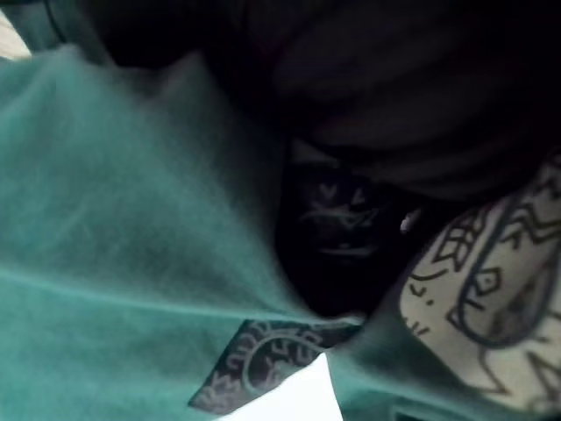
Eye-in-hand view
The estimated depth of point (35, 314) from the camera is 94 millimetres.
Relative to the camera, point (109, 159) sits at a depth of 81 millimetres.
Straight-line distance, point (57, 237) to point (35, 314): 36 millimetres.
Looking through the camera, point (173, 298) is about 77 millimetres away.
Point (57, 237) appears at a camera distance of 82 millimetres.
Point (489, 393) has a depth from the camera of 80 millimetres.
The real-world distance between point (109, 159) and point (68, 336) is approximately 67 millimetres.
